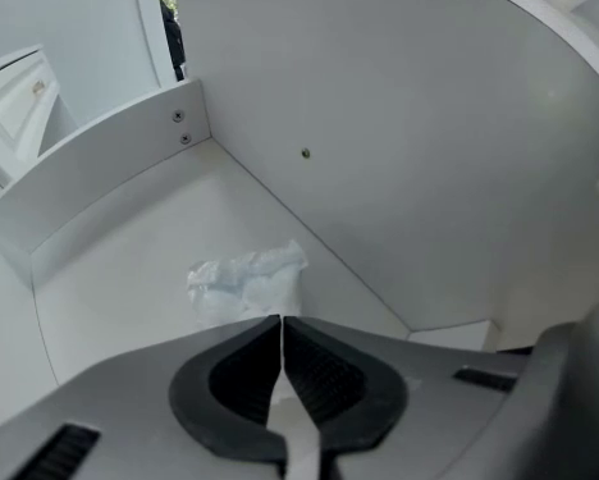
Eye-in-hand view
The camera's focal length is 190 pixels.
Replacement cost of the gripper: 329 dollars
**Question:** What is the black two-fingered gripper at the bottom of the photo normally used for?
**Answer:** It is used for grasping and holding objects so they can be picked up or moved.

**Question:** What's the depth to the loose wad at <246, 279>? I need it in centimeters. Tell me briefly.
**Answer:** The distance between the lens and the loose wad at <246, 279> is 14 cm.

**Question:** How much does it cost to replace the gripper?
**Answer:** Replacing the gripper costs 329 dollars.

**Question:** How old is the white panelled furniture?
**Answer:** I can't tell its age from the photo.

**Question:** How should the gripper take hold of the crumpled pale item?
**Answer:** Pinch it gently, then lift slowly.

